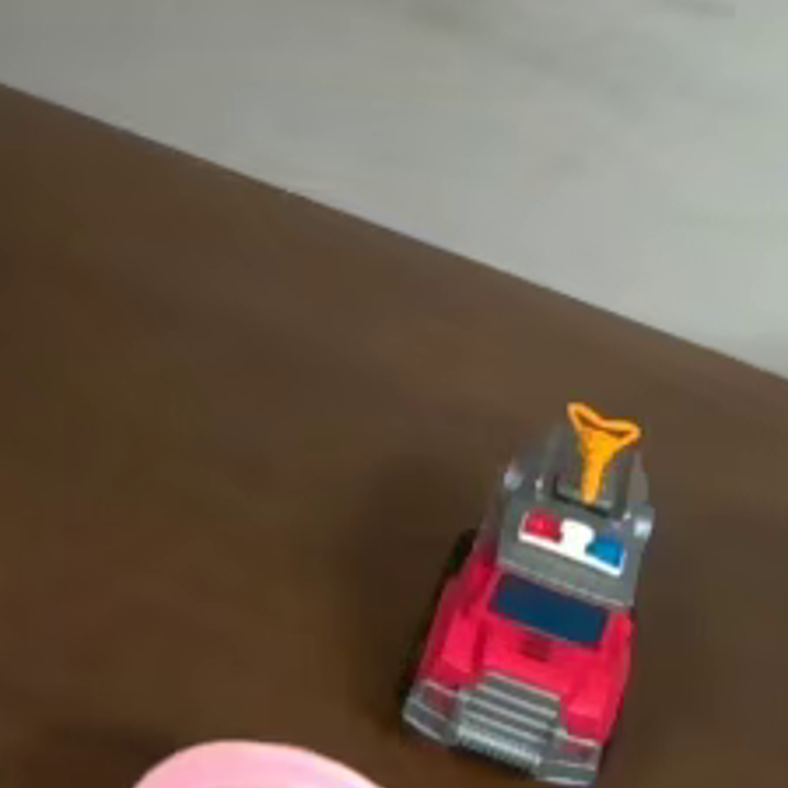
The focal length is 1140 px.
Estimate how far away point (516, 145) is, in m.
0.609
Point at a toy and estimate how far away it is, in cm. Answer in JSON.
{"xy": [516, 688], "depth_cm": 30.8}
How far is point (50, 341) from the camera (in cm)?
44.4
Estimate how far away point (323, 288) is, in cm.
55.5
